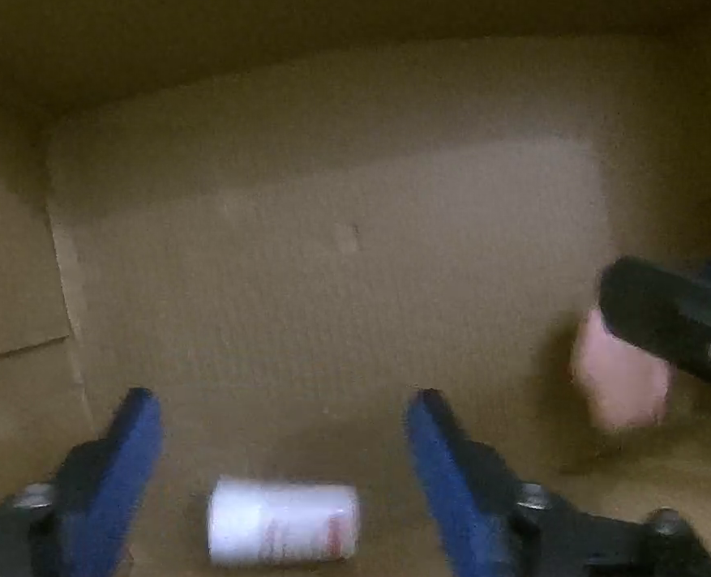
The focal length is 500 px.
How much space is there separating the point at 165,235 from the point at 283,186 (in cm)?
4.3

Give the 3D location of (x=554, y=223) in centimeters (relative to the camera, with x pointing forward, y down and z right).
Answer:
(17.7, -2.3, 7.6)

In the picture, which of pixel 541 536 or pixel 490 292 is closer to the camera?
pixel 541 536

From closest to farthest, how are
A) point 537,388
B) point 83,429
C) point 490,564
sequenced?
point 490,564, point 83,429, point 537,388

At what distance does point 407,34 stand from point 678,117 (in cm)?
13.5

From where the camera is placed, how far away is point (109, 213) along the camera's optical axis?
0.154 meters

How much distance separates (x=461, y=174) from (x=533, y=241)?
37mm

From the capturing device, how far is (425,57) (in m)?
0.168

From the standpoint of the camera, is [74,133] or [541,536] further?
[74,133]

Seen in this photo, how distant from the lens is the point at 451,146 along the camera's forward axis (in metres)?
0.170

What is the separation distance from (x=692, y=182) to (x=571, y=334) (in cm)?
9.7

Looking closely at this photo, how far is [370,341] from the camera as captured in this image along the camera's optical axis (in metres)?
0.168

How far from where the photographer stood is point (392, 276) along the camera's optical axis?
16.9 cm

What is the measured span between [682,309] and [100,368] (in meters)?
0.171

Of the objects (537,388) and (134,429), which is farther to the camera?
(537,388)

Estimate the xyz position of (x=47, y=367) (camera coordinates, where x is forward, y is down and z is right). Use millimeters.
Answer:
(134, 26, -95)

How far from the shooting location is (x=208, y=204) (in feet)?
0.523

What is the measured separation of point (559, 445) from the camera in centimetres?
17.6

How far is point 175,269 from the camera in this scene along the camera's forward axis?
0.521ft

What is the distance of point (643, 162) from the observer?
18.3 centimetres

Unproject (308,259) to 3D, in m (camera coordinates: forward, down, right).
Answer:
(0.165, -0.009, -0.016)

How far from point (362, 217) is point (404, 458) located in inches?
3.32

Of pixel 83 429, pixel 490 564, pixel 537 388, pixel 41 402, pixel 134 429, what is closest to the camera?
pixel 490 564
